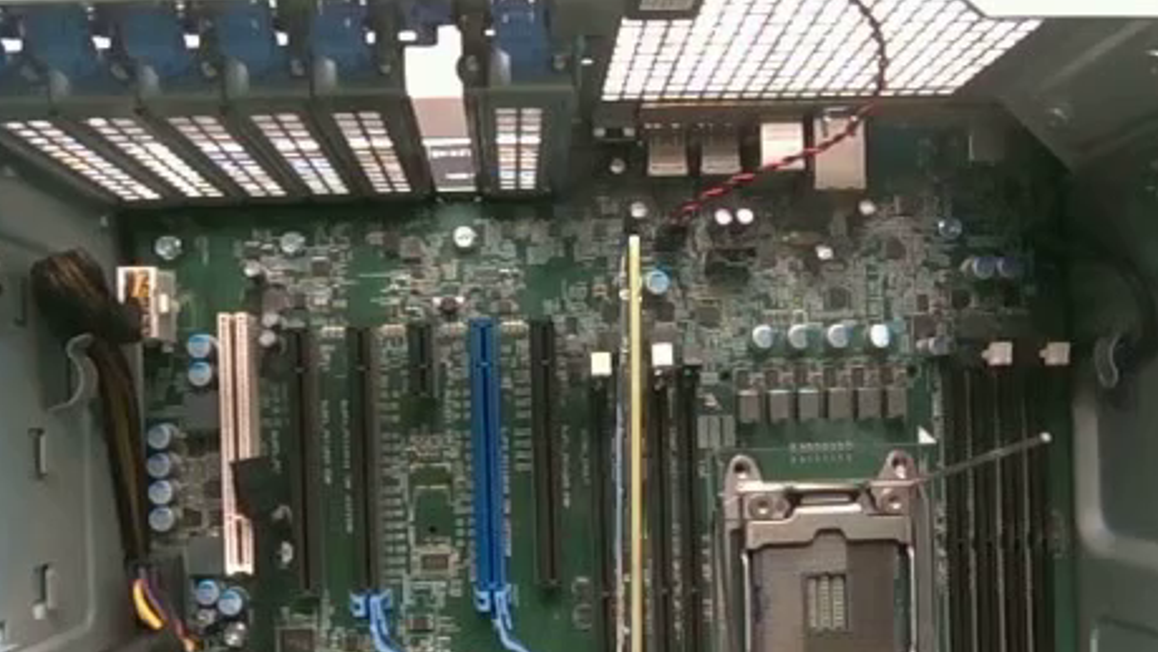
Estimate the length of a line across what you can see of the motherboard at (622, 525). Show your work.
Physical size ≈ 31.2 cm
Edges: (162, 565), (1065, 488)
Size in pixels = √((1065 - 162)² + (565 - 488)²) = 906 px
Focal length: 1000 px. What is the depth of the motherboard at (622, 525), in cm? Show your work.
Depth = focal length · physical size / size in pixels = 1000 · 31.2 / 906 = 34.4 cm
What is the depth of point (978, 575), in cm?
34.7
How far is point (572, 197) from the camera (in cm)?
34.1
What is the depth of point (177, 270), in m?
0.34
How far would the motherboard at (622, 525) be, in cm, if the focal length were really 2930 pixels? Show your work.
Depth = focal length · physical size / size in pixels = 2930 · 31.2 / 906 = 100.9 cm
